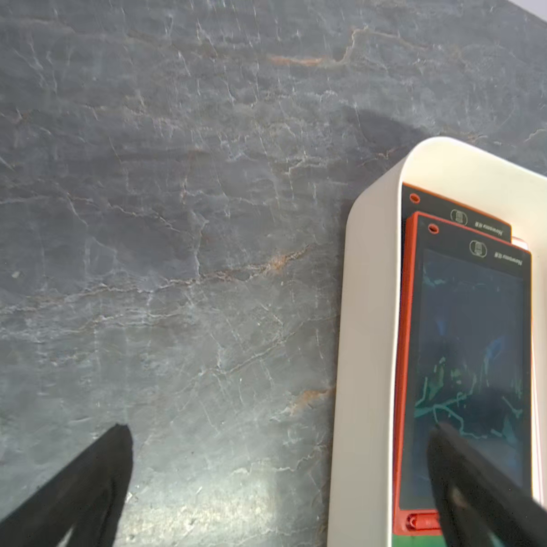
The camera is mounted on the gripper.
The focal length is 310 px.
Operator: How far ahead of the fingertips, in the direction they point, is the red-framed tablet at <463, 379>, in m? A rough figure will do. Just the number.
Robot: 0.12
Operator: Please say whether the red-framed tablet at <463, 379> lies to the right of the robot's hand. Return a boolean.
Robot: true
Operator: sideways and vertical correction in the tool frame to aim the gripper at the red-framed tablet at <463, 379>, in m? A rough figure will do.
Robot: 0.15 right; 0.10 down
